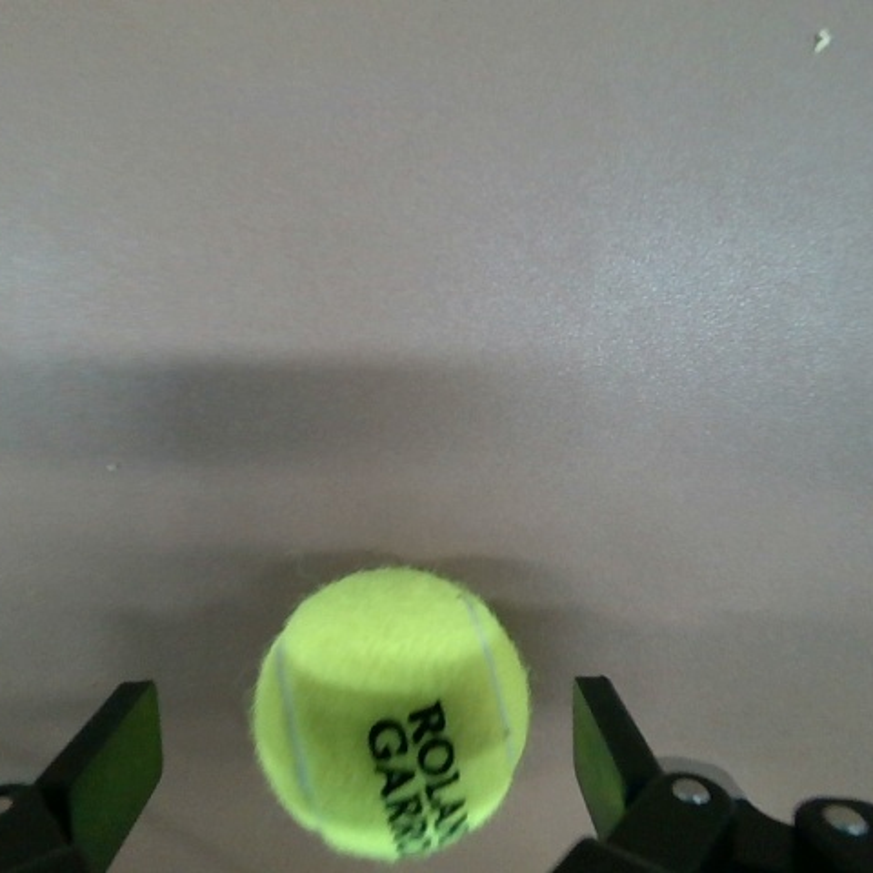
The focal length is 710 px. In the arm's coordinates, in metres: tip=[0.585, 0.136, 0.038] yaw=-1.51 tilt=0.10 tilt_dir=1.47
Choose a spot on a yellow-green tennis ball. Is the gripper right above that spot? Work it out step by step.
Yellow-green tennis ball: pixel (391, 710)
Where the gripper would land: (366, 695)
Error right in the picture ~ 0.007 m
Error up in the picture ~ 0.007 m (measured parallel to the ground, though from here the point appears below the landing spot)
Picture right, in the arm's axes = (cos(yaw), sin(yaw)) = (cos(-1.51), sin(-1.51)) = (0.061, -0.998)
Picture up, in the arm's axes = (-sin(yaw), cos(yaw)) = (0.998, 0.061)
Move = error right * picture right + error up * picture up = 0.007 * (0.061, -0.998) + 0.007 * (0.998, 0.061) = (0.007, -0.007) m
New position = tip + move = (0.585, 0.136) + (0.007, -0.007) = (0.592, 0.129) m
Length of the move = sqrt(0.007**2 + (-0.007)**2) = 0.010 m
Lined up (within 0.02 m)? 0.010 < 0.02, so yes
